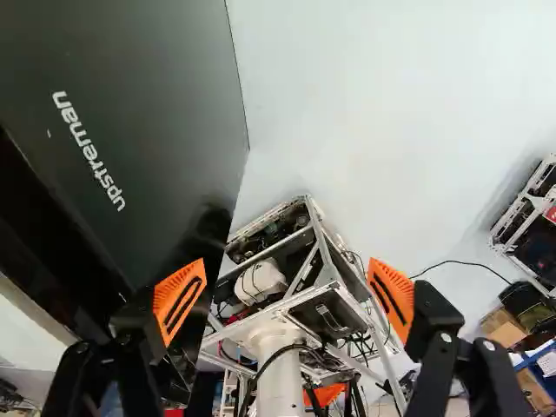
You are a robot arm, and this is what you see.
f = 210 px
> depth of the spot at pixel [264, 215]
The depth is 39 inches.
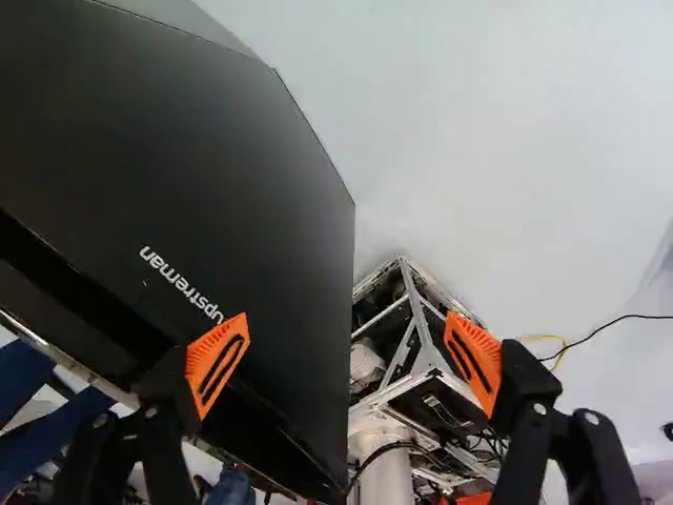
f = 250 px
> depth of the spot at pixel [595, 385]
The depth is 56 inches.
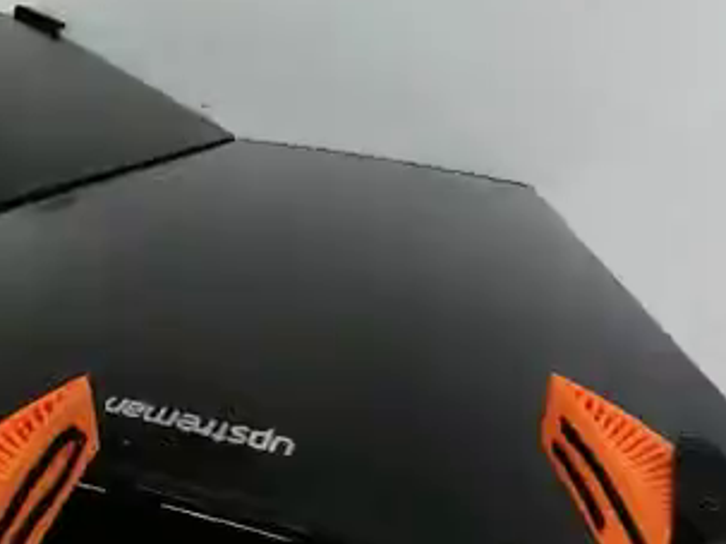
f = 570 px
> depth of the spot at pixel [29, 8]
The depth is 35 inches.
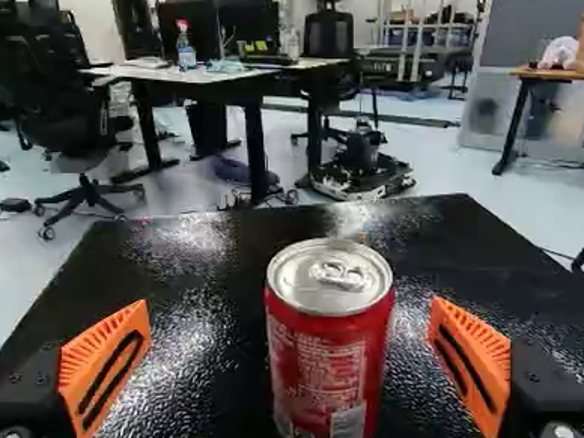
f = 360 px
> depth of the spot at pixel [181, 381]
The depth is 9 inches.
